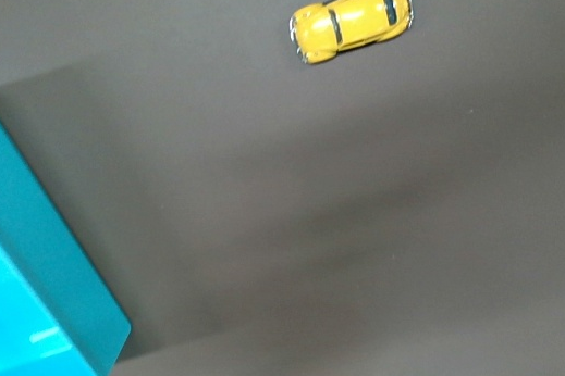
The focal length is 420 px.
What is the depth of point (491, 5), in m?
0.392
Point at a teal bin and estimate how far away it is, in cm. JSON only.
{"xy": [56, 324], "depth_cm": 40.2}
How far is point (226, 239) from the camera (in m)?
0.481
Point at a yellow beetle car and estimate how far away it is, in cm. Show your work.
Pixel: (375, 14)
Edge pixels: (293, 41), (410, 1)
Size in pixels = sqrt((410 - 293)^2 + (41 - 1)^2) = 124 px
Real size ≈ 11.2 cm
Depth = focal length * real size / size in pixels = 420 * 11.2 / 124 = 37.9 cm
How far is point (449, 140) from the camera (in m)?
0.443
